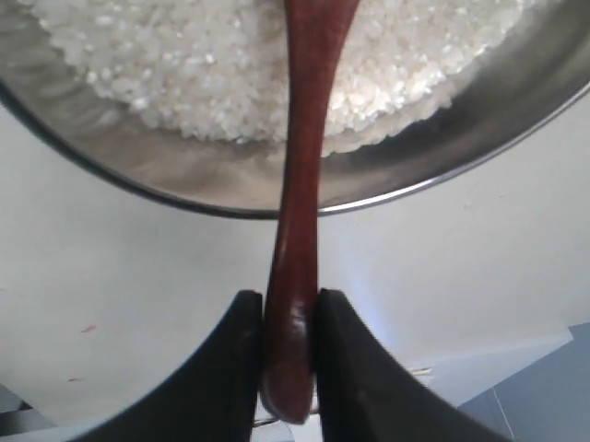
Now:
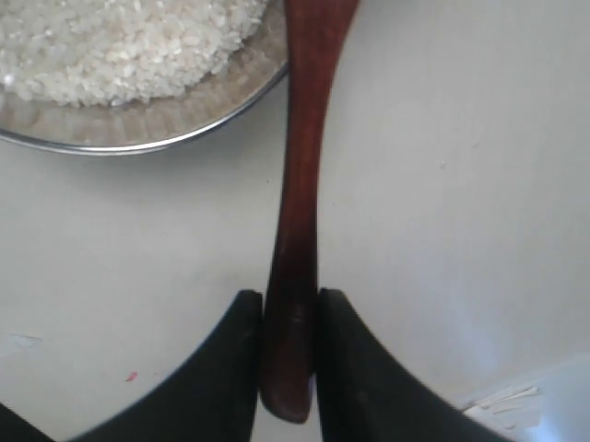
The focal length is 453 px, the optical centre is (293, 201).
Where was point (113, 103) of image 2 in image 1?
[239, 141]
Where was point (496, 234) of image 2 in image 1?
[472, 264]
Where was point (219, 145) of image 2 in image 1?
hidden
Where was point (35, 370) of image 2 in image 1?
out of view
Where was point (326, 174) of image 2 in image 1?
hidden
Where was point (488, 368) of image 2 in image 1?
[403, 352]
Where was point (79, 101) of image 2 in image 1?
[207, 136]
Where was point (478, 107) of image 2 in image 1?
[525, 168]
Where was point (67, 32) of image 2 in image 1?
[232, 62]
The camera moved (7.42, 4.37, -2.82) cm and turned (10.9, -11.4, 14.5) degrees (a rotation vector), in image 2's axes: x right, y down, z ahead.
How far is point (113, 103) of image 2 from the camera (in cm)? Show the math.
In image 1: (239, 141)
Lens distortion: small
Without the rotation = (239, 141) rotated by (-10.9, 11.4, -14.5) degrees = (327, 231)
Disparity in x = 327 - 113 = 214 px
Pixels from centre = 327 - 293 = 34 px
Depth = (focal length · move right - pixels from centre · move ahead) / disparity = (453 · 7.42 - 34 · (-2.82)) / 214 = (3361.26 - (-95.88)) / 214 = 3457.14 / 214 = 16.2 cm
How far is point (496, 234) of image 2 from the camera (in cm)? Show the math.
In image 1: (472, 264)
Lens distortion: small
Without the rotation = (472, 264) rotated by (-10.9, 11.4, -14.5) degrees = (620, 299)
Disparity in x = 620 - 496 = 124 px
Pixels from centre = 620 - 293 = 327 px
Depth = (focal length · move right - pixels from centre · move ahead) / disparity = (453 · 7.42 - 327 · (-2.82)) / 124 = (3361.26 - (-922.14)) / 124 = 4283.4 / 124 = 34.5 cm
